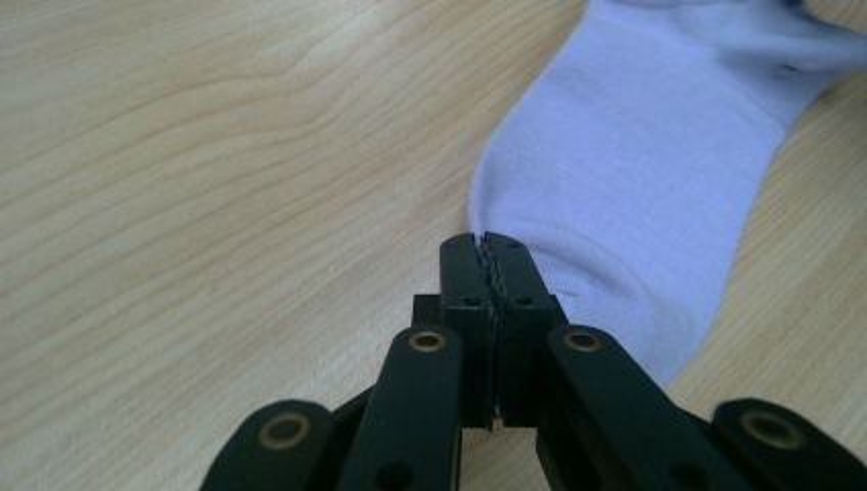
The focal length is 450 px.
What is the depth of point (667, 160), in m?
0.140
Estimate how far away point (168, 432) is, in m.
0.104
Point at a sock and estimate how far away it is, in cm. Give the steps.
Pixel: (636, 140)
Endpoints: (538, 79), (749, 204)
Apparent size = √((749 − 538)² + (204 − 79)²) = 245 px
Actual size ≈ 7.9 cm
Depth = focal length × actual size ÷ apparent size = 450 × 7.9 ÷ 245 = 14.5 cm
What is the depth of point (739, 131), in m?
0.154
